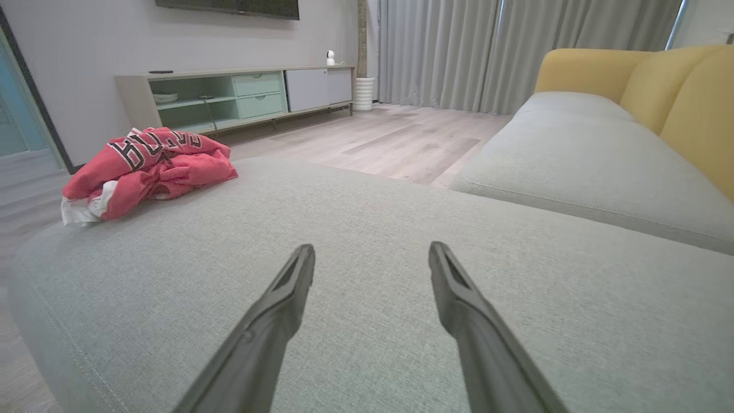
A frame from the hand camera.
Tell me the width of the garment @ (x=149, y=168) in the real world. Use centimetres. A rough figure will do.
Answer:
10 centimetres.
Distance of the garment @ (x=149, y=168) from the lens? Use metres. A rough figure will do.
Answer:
0.41 metres.
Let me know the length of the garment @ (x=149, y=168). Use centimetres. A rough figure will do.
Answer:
24 centimetres.
